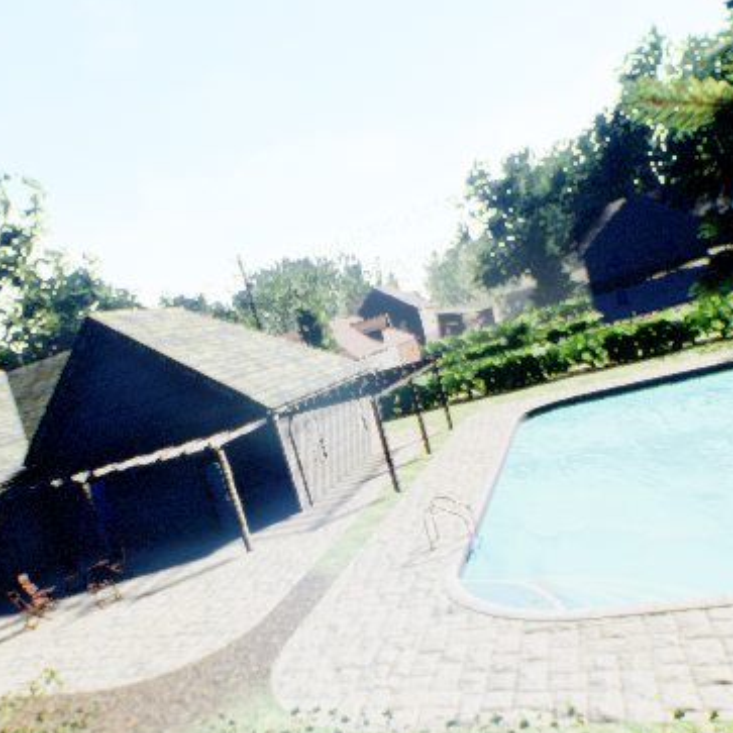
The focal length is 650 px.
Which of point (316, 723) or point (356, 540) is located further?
point (356, 540)

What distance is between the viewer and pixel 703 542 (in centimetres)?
1587

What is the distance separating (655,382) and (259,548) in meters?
18.1

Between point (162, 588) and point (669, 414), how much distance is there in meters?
21.1

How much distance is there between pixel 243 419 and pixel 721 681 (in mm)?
15573

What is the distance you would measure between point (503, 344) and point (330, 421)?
103ft

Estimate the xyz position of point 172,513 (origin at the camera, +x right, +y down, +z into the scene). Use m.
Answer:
(-6.69, 5.10, 21.36)

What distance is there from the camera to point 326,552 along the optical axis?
597 inches

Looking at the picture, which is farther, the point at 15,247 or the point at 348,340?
the point at 348,340

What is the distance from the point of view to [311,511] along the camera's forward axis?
19715 millimetres

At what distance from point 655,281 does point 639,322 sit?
31653 mm

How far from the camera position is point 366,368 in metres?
28.8

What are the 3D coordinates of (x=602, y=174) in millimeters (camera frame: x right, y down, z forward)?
(28292, -22377, 84753)

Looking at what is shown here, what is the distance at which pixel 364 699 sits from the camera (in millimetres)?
8106

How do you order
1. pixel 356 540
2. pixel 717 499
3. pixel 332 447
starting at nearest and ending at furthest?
pixel 356 540, pixel 717 499, pixel 332 447

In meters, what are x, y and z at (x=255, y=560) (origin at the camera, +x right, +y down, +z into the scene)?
(-2.89, 5.03, 16.00)

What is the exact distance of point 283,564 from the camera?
1505 cm

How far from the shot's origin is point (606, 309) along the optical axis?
68766 millimetres

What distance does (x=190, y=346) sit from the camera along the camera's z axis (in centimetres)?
2192

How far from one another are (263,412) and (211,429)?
2.24 metres

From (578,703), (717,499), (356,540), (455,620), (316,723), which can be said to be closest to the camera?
(578,703)

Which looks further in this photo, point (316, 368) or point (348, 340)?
point (348, 340)

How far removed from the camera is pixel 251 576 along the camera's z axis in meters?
14.7
